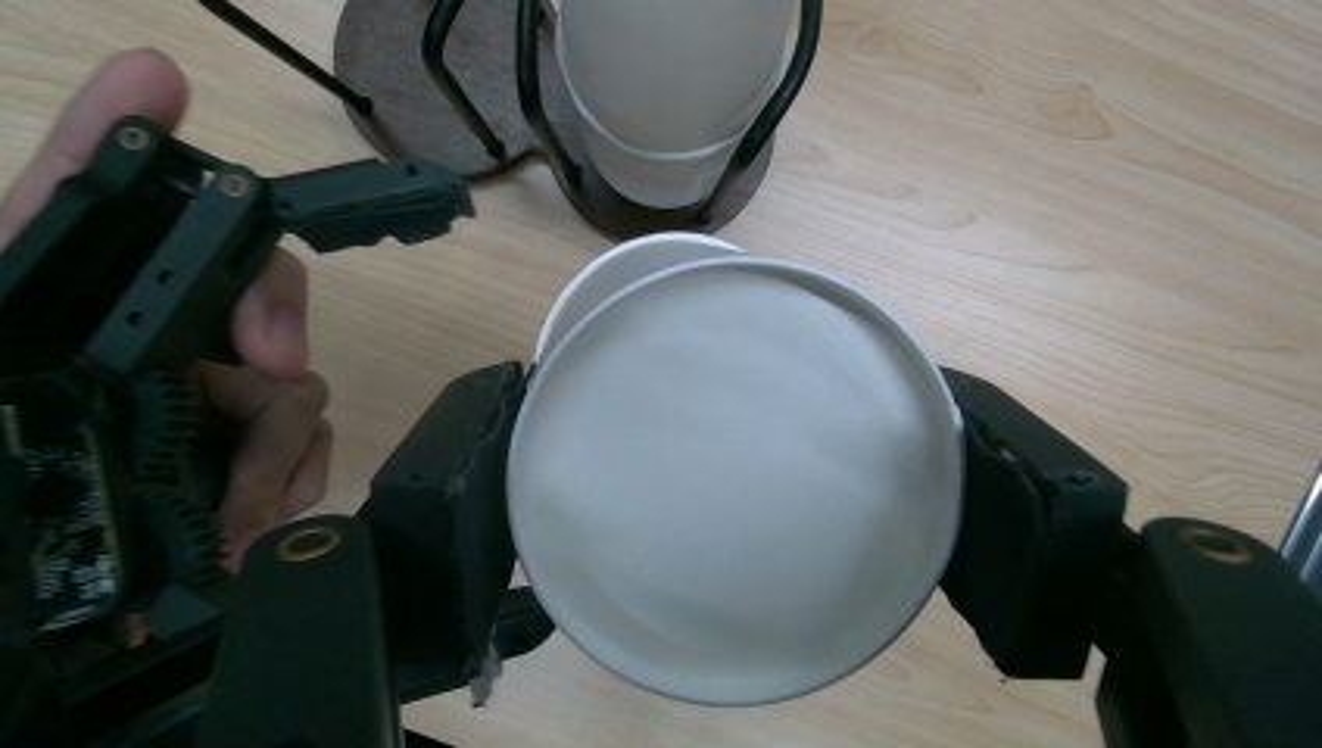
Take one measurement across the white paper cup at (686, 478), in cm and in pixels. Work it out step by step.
Real size ≈ 5.2 cm
Endpoints: (509, 478), (961, 478)
Apparent size = 961 - 509 = 452 px
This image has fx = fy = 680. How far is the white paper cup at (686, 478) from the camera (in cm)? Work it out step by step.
Depth = focal length × real size / apparent size = 680 × 5.2 / 452 = 7.8 cm
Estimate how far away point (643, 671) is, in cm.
7.8
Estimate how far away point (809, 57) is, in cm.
19.9
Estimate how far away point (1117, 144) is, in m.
0.328
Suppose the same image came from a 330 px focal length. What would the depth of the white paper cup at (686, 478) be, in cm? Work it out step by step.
Depth = focal length × real size / apparent size = 330 × 5.2 / 452 = 3.8 cm
